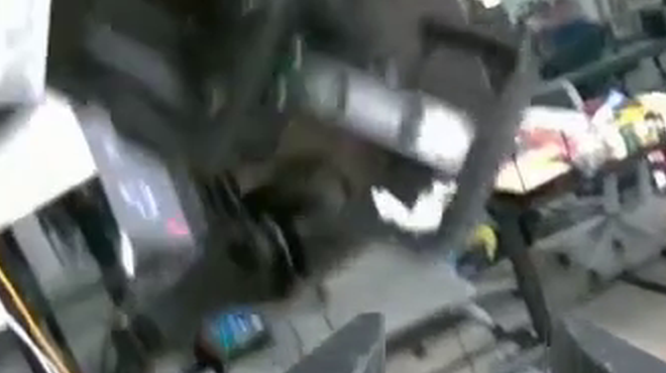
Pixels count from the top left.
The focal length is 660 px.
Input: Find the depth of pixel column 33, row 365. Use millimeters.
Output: 3002 mm
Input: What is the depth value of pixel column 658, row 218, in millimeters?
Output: 3333 mm
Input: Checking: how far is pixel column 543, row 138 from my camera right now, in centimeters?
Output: 234.4 cm
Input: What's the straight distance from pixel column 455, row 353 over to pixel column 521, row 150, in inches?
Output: 43.2 in
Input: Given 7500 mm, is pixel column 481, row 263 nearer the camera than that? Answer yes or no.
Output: yes
